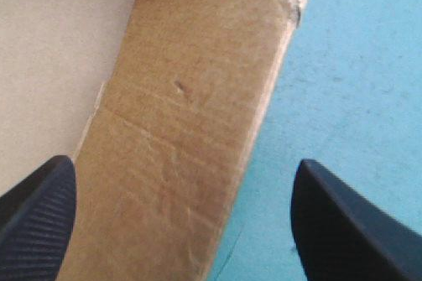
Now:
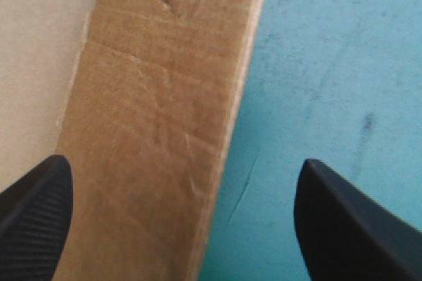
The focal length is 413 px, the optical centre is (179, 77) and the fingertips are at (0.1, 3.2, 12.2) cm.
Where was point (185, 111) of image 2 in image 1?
[189, 188]
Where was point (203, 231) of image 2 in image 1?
out of view
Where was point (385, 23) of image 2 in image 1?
[369, 119]
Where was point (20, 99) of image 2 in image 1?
[22, 151]
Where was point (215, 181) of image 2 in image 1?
[211, 253]
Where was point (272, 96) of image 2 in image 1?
[260, 175]
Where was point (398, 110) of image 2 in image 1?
[374, 202]
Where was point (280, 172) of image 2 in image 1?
[261, 248]
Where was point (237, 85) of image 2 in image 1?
[238, 172]
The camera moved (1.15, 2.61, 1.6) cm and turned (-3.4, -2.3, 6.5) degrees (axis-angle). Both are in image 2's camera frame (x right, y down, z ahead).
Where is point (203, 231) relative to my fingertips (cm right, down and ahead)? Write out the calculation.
Same point in image 1: out of view, so can't triangulate
Depth by eye: about 11.4 cm
Right of the camera = (x - centre x) * depth / focal length = (203 - 179) * 11.4 / 413 = 0.7 cm
Down from the camera = (y - centre y) * depth / focal length = (231 - 77) * 11.4 / 413 = 4.3 cm
Offset = (right, down, depth) - fingertips = (0.7, 4.3, 11.4) - (0.1, 3.2, 12.2) = (0.6, 1.1, -0.8) cm
Between the fingers? yes
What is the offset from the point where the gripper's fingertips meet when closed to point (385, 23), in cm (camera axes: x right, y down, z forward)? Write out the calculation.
Same point in image 1: (369, 119)
Lens distortion: small
Corrected for the turn = (369, 119) rotated by (3.4, 2.3, -6.5) degrees = (391, 72)
Disparity in y = 72 - 23 = 49 px
Pixels from centre = 72 - 77 = -5 px
Depth = (focal length * move down - pixels from centre * move ahead) / disparity = (413 * 2.61 - (-5) * 1.6) / 49 = (1077.93 - (-8)) / 49 = 1085.93 / 49 = 22.2 cm
Right of the camera = (x - centre x) * depth / focal length = (385 - 179) * 22.2 / 413 = 11.1 cm
Down from the camera = (y - centre y) * depth / focal length = (23 - 77) * 22.2 / 413 = -2.9 cm
Offset = (right, down, depth) - fingertips = (11.1, -2.9, 22.2) - (0.1, 3.2, 12.2) = (11.0, -6.1, 10.0) cm
Between the fingers? no
